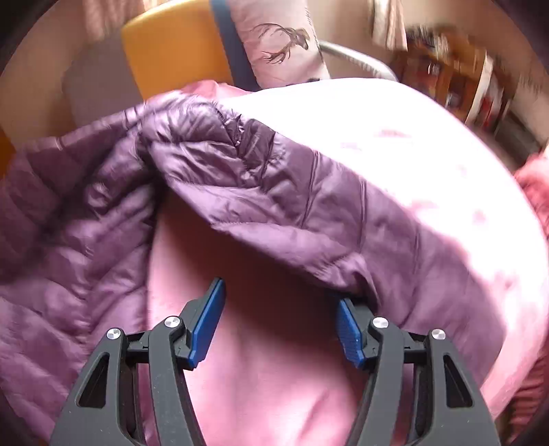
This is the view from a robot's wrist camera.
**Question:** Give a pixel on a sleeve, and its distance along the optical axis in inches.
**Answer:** 292,206, 4.3 inches

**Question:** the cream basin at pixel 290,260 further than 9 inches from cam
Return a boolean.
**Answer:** The camera can't see the cream basin from here.

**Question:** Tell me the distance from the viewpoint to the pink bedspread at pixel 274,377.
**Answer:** 3.6 inches

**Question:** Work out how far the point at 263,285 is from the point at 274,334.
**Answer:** 1.2 inches

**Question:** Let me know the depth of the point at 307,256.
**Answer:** 3.7 inches

